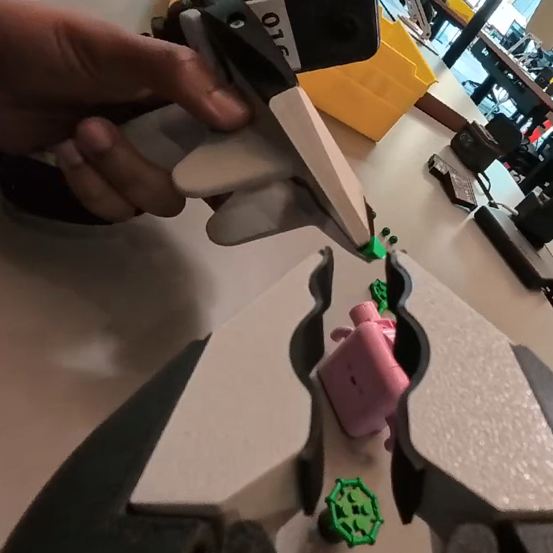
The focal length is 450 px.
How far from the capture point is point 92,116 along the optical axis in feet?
0.73

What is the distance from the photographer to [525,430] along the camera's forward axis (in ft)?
0.22

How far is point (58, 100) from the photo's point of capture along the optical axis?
214 mm

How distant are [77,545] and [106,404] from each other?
0.463ft

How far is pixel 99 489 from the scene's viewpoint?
0.232 ft

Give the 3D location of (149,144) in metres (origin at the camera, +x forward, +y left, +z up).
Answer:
(0.211, 0.050, 0.056)

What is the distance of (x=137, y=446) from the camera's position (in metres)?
0.08

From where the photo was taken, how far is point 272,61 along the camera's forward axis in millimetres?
172

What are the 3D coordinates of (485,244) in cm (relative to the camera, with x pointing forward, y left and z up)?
(52.7, -27.1, 4.0)

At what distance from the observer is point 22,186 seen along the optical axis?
233 mm

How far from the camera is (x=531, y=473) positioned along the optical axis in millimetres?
60

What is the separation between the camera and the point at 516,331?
415 mm

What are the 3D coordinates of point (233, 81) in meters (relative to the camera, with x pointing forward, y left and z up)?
(0.194, 0.014, 0.079)
